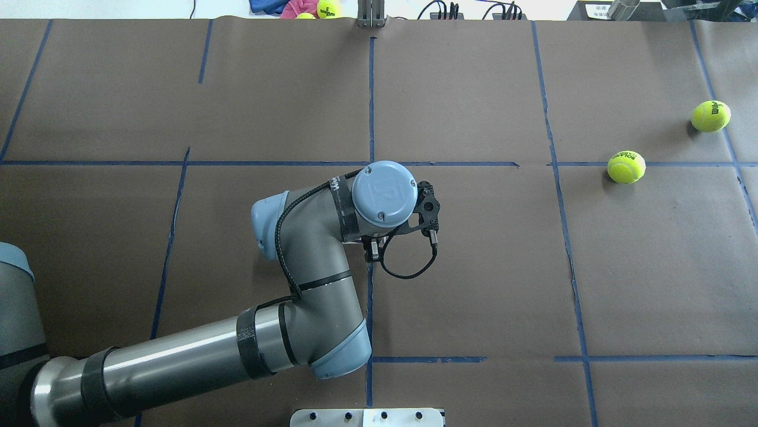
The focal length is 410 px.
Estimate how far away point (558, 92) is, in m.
0.969
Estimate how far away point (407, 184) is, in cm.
47.0
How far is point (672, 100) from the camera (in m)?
0.964
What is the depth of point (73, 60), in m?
0.986
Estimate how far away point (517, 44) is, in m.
1.020
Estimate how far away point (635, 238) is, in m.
0.844
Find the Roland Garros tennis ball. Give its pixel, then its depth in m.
(624, 166), 0.836 m
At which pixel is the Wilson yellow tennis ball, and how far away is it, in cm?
(709, 115), 89.0 cm
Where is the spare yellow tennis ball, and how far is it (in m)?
(326, 9), 1.121 m
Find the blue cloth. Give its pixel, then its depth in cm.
(258, 7), 117.4 cm
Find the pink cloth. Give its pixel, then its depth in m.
(294, 8), 1.158 m
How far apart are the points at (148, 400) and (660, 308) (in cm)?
86.0
